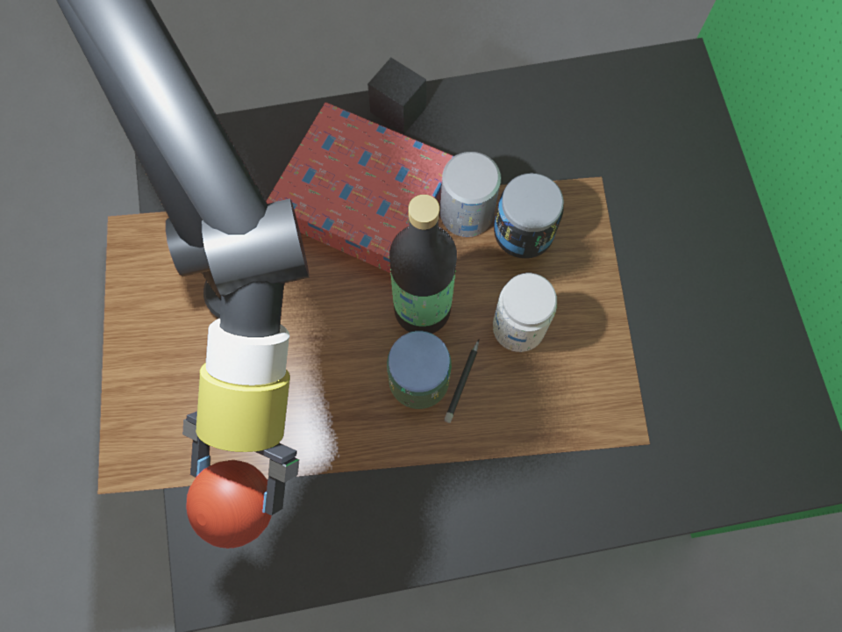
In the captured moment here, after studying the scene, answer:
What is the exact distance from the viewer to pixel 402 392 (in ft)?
3.18

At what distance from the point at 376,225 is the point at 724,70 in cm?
56.2

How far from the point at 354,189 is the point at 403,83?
166mm

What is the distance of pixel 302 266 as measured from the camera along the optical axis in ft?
2.13

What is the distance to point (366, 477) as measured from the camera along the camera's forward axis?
101.1cm

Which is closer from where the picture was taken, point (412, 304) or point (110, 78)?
point (110, 78)

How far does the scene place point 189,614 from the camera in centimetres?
95.9

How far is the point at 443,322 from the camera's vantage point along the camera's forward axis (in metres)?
1.05

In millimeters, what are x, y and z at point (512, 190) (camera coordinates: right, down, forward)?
(117, -159, 1027)

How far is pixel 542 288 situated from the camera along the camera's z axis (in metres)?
0.96

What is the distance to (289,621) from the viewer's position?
159.8cm

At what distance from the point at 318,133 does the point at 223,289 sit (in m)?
0.51

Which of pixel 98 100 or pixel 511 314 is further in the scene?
pixel 98 100

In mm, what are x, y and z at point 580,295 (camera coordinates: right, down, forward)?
(214, -28, 1088)

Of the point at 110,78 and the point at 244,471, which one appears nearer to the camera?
the point at 110,78

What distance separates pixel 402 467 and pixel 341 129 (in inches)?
18.23

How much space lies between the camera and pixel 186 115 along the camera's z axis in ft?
1.96
